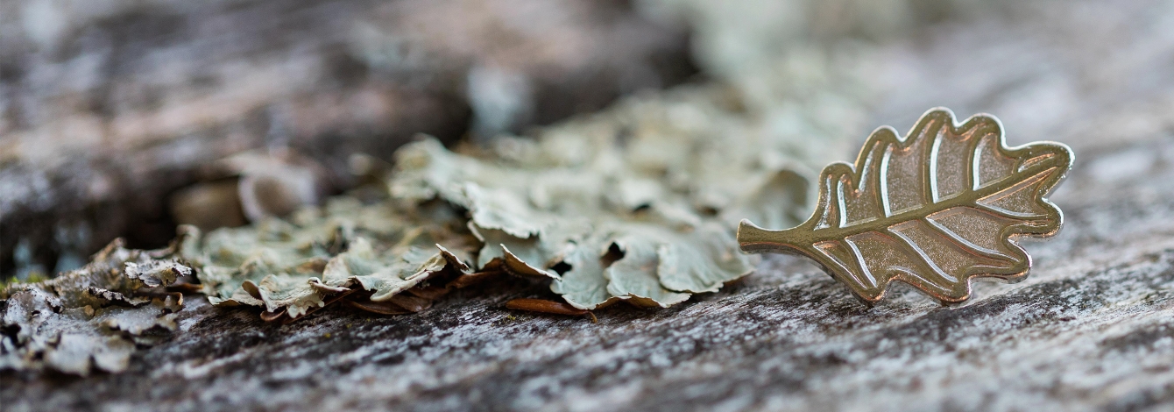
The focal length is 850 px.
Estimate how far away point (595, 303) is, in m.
0.061
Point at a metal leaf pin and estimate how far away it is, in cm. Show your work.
Pixel: (928, 209)
Edges: (742, 249), (1071, 166)
Size in the image = √((1071 - 742)² + (249 - 166)²) = 339 px
True size ≈ 2.4 cm
Distance = focal length · true size / size in the image = 850 · 2.4 / 339 = 6.0 cm
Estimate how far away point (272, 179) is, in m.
0.083
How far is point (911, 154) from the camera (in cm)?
6.1
